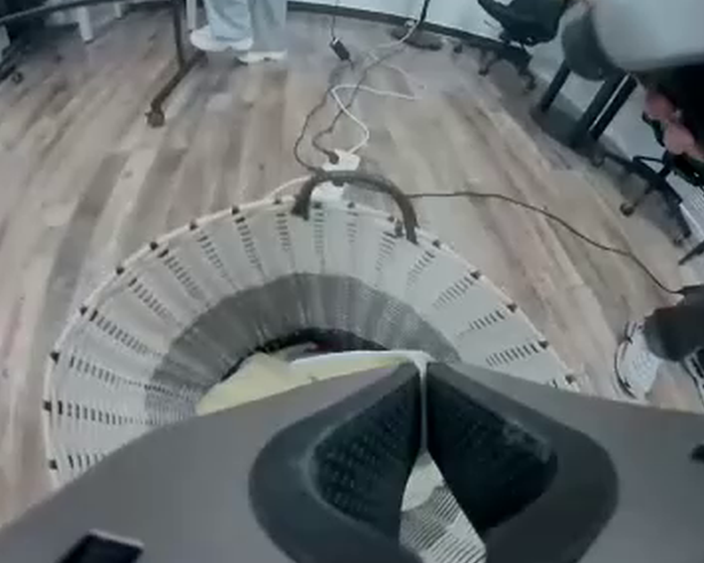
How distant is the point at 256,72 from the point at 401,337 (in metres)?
1.377

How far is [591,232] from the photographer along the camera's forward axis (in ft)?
3.060

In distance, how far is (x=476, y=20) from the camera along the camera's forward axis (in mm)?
1910

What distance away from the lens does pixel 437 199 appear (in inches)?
35.94

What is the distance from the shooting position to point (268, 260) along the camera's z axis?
0.377 meters

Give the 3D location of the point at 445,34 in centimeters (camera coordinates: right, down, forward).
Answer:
(74.1, -220.9, 203.5)

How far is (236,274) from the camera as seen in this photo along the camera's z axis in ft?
1.224

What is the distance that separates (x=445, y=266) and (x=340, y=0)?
2686 mm

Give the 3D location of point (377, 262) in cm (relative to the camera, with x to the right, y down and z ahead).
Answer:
(3.0, -2.2, 35.9)

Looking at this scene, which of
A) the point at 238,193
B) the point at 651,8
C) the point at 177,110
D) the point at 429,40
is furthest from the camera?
the point at 429,40

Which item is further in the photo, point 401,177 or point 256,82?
point 256,82

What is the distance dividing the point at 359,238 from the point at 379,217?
0.050 metres

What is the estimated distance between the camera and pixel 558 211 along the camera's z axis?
3.191 ft

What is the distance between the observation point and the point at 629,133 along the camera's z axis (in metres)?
1.343

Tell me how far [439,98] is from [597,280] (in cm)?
115.9

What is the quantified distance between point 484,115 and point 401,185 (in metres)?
0.828

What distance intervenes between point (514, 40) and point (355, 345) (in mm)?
2358

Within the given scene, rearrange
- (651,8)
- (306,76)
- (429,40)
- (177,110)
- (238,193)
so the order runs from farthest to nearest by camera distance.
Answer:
(429,40) > (306,76) > (177,110) > (238,193) > (651,8)

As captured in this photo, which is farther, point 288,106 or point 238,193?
point 288,106

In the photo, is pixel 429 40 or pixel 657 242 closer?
pixel 657 242

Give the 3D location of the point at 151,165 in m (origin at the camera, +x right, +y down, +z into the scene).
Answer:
(-0.634, -0.325, 0.843)

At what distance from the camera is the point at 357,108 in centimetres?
113.2

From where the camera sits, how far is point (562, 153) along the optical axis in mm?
1227
